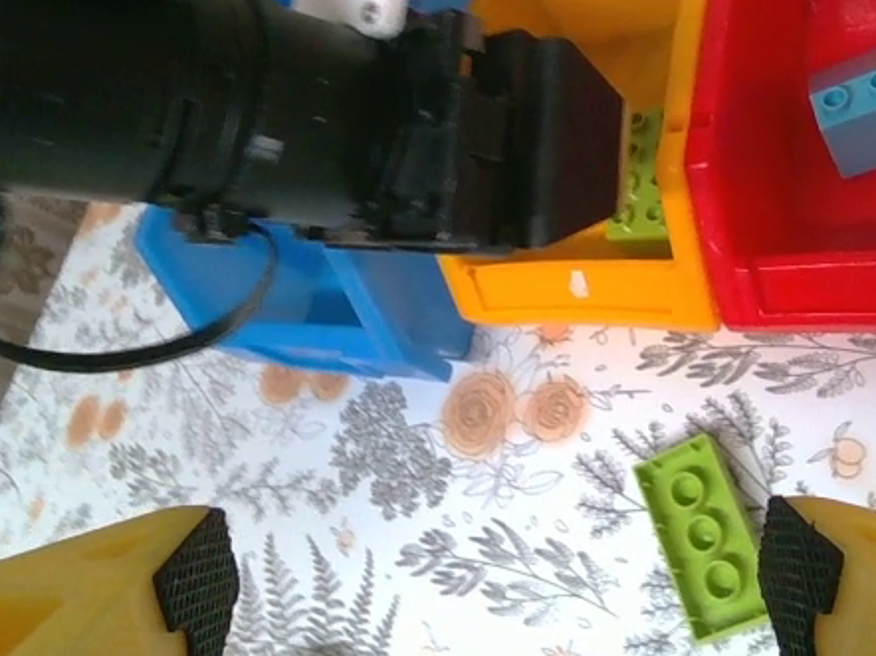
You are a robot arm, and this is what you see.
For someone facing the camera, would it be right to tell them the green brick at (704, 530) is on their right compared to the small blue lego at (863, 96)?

yes

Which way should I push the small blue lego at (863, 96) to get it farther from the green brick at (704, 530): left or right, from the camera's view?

right

